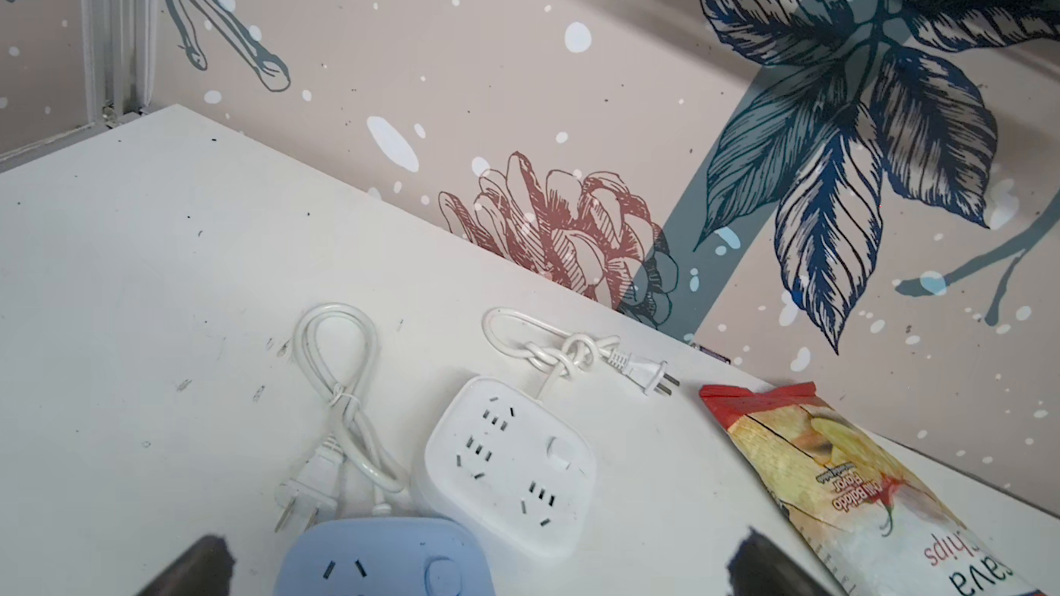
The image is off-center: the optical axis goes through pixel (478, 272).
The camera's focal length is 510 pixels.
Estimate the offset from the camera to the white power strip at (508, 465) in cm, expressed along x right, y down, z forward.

(1.8, 10.7, 29.5)

